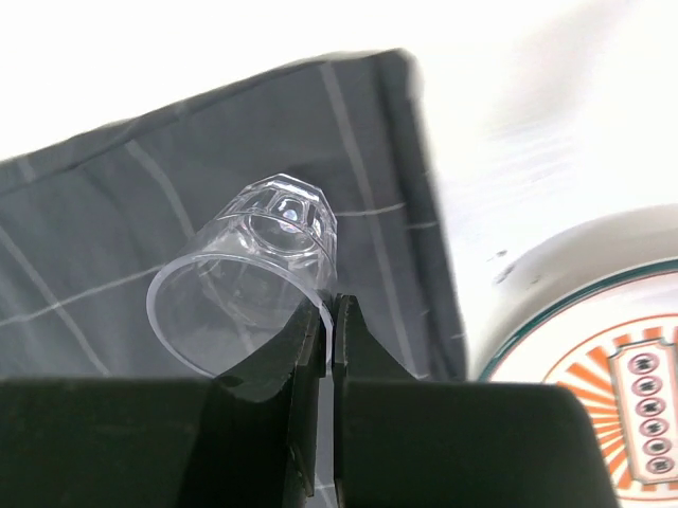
Prompt: Is the surface at 202,21 less than 7cm out from the lens? Reply YES or NO.
Response: NO.

Prompt: What is the distance between the camera and the checked cloth seen at 138,200 in cm?
Response: Depth: 19.9cm.

Prompt: Depth to the surface at 500,205, please. Use cm.
Response: Maybe 18.3cm.

Prompt: How far is the surface at 256,64 from me, looking through this camera in cm?
Response: 17.1cm or so.

Prompt: Is the surface at 112,254 farther from the camera than the surface at 45,69, or is it the other way around?
Response: The surface at 112,254 sits farther back.

Prompt: Less than 8.6cm between the lens and the plate seen at 593,307? Reply YES or NO.
Response: NO.

Prompt: Could you estimate how far the surface at 634,23 is from the camera in cm?
Response: About 15.0cm from the camera.

Prompt: What's the straight distance from the plate seen at 593,307 over to the checked cloth seen at 138,200 in cm?
Response: About 22.0cm, straight-line.

